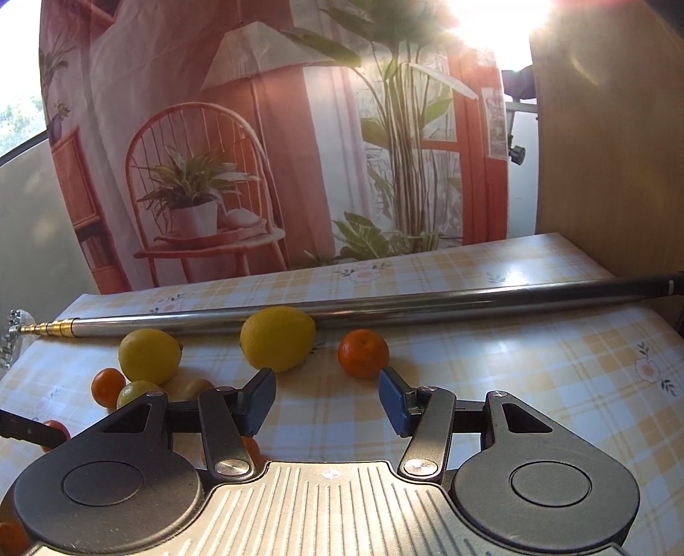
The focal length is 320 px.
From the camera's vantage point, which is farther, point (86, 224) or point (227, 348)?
point (86, 224)

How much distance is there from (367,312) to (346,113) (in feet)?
1.498

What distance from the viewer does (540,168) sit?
0.403 meters

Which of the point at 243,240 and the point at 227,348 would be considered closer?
the point at 227,348

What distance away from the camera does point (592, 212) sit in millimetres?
342

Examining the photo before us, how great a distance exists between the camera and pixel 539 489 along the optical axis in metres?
0.043

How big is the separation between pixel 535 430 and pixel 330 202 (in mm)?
643

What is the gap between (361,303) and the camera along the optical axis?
286 mm

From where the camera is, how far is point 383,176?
605mm

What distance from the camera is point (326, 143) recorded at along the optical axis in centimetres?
58.8

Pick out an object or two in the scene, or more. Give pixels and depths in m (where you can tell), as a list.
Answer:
- mandarin [364, 352]: 0.232 m
- wooden panel [606, 128]
- lemon [277, 339]: 0.241 m

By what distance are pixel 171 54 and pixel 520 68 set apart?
0.799m

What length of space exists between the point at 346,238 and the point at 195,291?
0.368m

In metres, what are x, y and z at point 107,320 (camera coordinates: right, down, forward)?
(-0.292, 0.029, 0.349)

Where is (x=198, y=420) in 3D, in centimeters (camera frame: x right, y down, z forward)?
(-3.9, 3.6, 8.6)

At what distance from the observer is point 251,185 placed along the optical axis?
0.662 meters

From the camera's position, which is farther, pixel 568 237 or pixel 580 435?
pixel 568 237

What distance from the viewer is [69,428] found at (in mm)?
224
